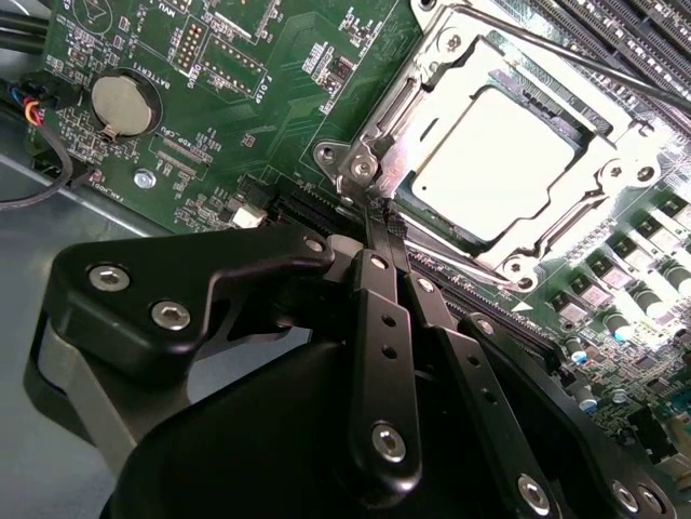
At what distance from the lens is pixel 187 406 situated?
6.9cm

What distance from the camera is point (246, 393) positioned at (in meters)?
0.07

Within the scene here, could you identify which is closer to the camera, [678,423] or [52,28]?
[52,28]

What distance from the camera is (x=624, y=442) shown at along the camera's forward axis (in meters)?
0.21

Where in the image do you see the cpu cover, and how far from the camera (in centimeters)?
(455,61), 12.7 centimeters

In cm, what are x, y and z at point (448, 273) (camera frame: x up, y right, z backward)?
(-0.6, 4.2, -17.2)

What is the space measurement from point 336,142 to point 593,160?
0.09m

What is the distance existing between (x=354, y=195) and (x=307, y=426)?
3.84 inches

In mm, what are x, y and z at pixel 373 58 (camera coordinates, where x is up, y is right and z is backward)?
(62, 9, -133)

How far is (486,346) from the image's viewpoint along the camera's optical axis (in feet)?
0.36

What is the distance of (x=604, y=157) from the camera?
0.14 meters

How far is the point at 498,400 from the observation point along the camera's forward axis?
0.08m

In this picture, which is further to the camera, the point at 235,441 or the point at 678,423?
the point at 678,423

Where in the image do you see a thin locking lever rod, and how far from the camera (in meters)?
[561, 49], 0.125 meters

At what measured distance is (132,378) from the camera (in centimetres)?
6.8

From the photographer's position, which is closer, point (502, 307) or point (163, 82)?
point (163, 82)

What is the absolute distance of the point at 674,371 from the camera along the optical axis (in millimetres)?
191

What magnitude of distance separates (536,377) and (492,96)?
8.2 centimetres
